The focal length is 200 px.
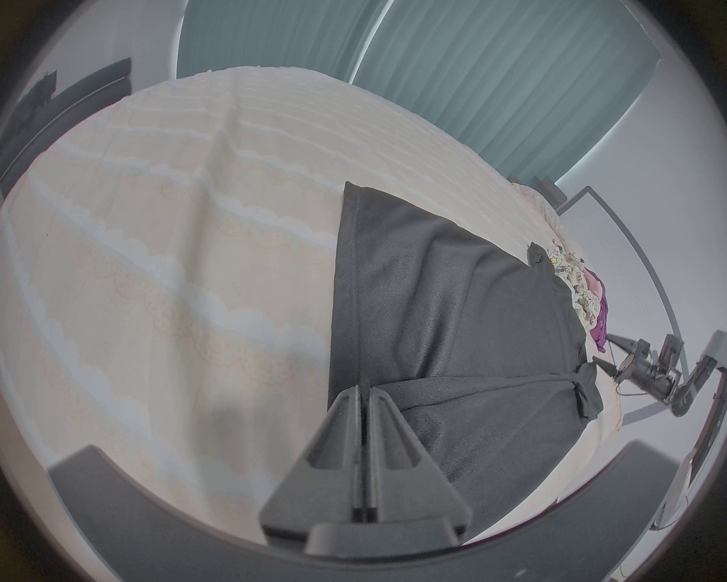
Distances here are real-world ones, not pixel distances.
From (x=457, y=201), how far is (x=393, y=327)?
297 millimetres

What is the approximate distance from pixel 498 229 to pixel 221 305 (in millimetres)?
452

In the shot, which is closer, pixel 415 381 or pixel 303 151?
pixel 415 381

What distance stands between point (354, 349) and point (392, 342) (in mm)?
29

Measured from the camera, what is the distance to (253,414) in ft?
0.245

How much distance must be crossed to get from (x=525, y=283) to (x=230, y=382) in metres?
0.363

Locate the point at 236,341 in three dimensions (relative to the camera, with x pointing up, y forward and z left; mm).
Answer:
(-26, 88, 65)

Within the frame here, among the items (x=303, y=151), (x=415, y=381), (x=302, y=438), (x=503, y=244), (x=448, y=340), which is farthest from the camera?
(x=503, y=244)

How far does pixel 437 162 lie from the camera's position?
1.297 ft

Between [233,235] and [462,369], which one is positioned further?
[462,369]

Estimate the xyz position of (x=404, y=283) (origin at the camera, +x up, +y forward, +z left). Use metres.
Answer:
(0.006, 0.148, -0.032)

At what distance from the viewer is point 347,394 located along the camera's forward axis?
0.081m

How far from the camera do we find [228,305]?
94 millimetres

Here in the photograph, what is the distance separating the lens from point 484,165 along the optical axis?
81.9 cm

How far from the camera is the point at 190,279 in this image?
8.8 centimetres

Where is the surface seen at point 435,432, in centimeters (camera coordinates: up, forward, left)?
(-8.6, 9.9, -4.4)

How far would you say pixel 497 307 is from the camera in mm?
190

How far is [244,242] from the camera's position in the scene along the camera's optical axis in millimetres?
116

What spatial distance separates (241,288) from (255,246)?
32 millimetres

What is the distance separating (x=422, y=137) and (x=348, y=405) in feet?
2.287

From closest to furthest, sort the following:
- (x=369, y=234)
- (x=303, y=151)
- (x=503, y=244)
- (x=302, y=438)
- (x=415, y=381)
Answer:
(x=302, y=438)
(x=415, y=381)
(x=369, y=234)
(x=303, y=151)
(x=503, y=244)

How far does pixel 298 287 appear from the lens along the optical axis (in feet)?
0.385

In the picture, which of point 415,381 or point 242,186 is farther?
point 242,186
